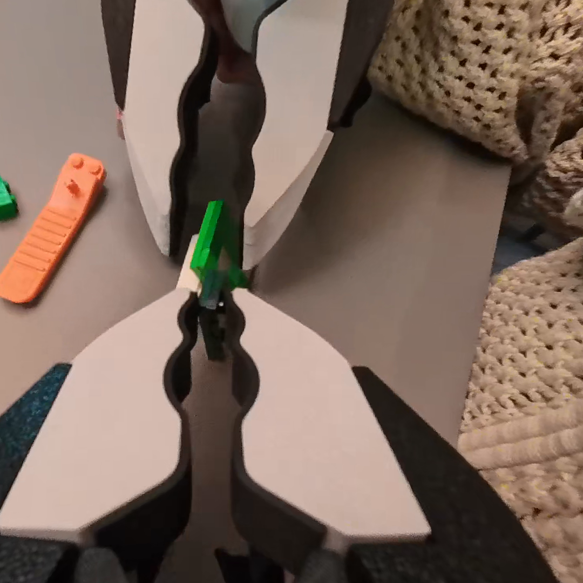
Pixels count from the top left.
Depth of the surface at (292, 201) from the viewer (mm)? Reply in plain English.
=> In this image, the depth of the surface at (292, 201) is roughly 160 millimetres.
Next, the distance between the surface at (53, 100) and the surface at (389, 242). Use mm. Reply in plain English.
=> Measured in 3D, the distance from the surface at (53, 100) to the surface at (389, 242) is 179 millimetres.
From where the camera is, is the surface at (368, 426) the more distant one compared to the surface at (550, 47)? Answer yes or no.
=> No.
